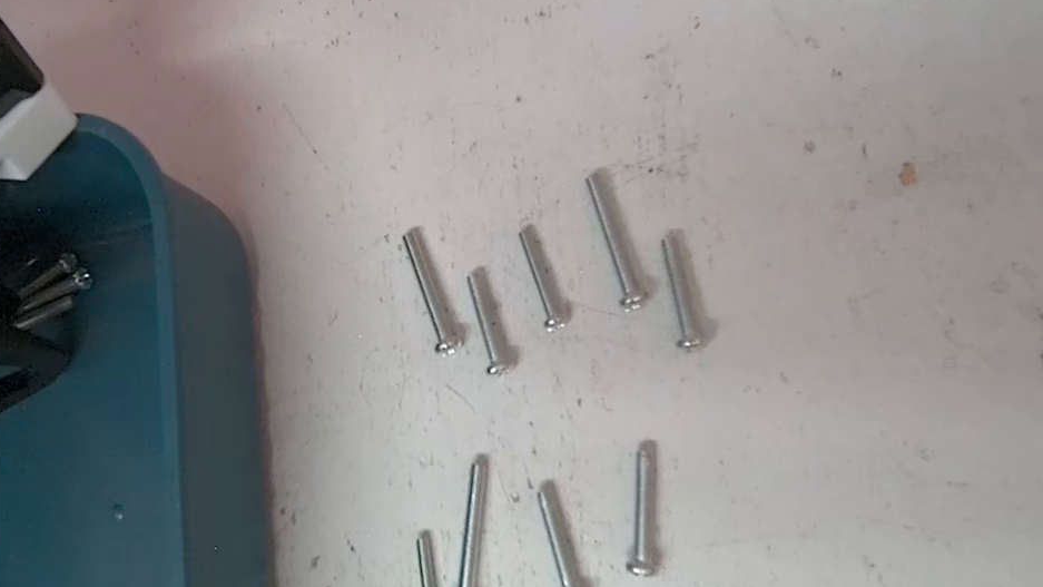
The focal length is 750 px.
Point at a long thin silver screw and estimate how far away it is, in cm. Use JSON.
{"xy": [601, 183], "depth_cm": 24.9}
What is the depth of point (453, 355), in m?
0.256
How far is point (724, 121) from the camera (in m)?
0.239
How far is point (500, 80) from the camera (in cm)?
26.9
